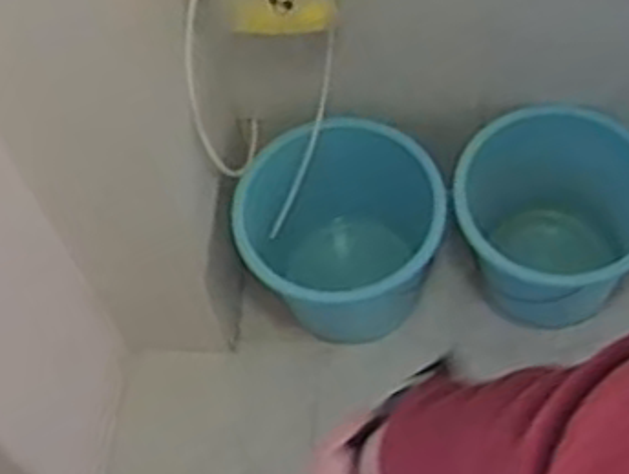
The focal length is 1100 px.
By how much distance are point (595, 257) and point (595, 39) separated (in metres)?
0.393

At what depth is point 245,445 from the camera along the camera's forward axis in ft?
5.520

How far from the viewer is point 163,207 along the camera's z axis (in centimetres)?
155.8

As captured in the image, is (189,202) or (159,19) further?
(189,202)

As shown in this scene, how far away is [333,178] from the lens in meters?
1.672

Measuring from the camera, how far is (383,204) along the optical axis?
5.510ft

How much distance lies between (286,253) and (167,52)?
360 mm

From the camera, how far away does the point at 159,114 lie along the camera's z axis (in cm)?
147.4

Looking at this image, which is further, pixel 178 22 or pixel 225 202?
pixel 225 202

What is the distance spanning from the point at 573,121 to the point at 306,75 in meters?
0.401

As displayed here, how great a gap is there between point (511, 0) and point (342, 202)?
1.313 feet

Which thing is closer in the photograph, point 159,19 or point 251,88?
point 159,19

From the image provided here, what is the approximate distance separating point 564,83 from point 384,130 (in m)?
0.277

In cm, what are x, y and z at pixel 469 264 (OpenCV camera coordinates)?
(23.1, 4.1, 162.9)

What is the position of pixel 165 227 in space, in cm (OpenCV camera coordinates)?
(-20.9, -1.3, 157.9)

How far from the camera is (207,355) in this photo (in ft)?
5.562

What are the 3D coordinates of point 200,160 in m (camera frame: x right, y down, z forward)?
(-0.155, -0.106, 1.521)

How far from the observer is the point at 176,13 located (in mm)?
1390

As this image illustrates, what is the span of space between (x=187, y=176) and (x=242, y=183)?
0.092 metres

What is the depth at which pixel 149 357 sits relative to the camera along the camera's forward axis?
168.6 centimetres

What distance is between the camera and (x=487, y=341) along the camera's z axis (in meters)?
1.622
